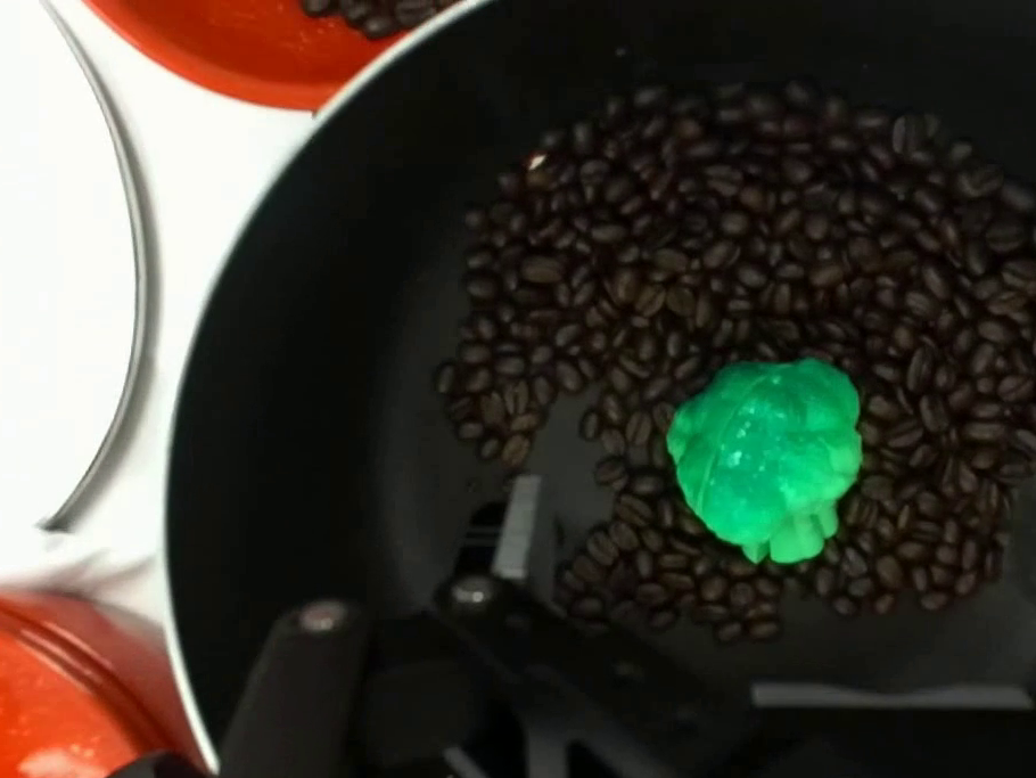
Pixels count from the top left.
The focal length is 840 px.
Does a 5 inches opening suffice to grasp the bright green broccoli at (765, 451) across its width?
yes
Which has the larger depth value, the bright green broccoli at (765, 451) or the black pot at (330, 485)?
I think the black pot.
